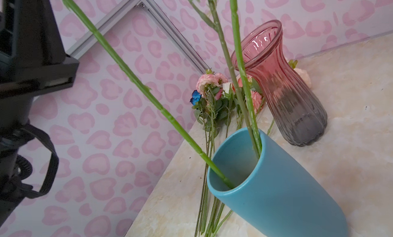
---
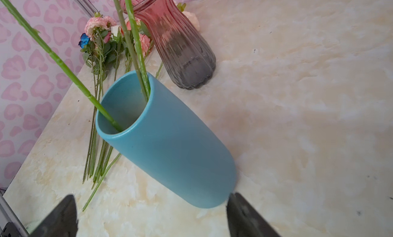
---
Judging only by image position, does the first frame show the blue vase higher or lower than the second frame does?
lower
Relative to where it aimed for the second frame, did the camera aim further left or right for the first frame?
left
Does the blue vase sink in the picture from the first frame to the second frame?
no
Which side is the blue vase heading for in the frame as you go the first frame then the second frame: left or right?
left
